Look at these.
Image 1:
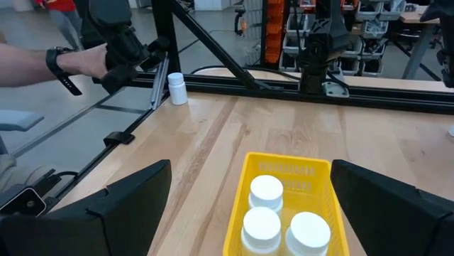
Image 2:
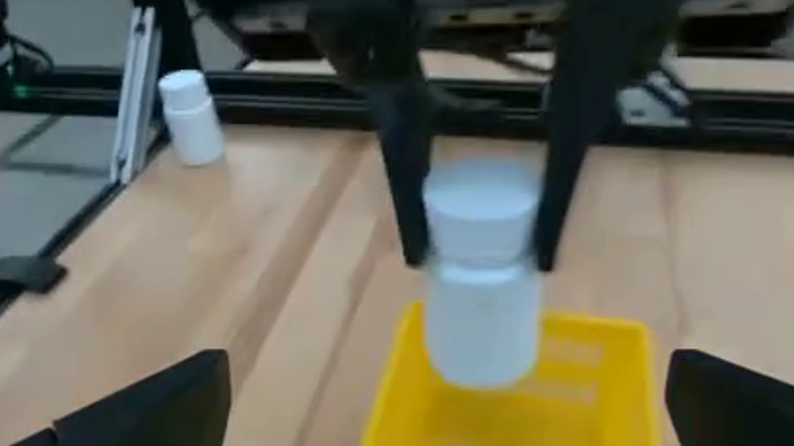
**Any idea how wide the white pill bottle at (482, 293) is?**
Side to side, the width of the white pill bottle at (482, 293) is about 3.3 cm.

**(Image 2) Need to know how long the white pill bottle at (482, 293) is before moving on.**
The real-world length of the white pill bottle at (482, 293) comes to approximately 7.1 cm.

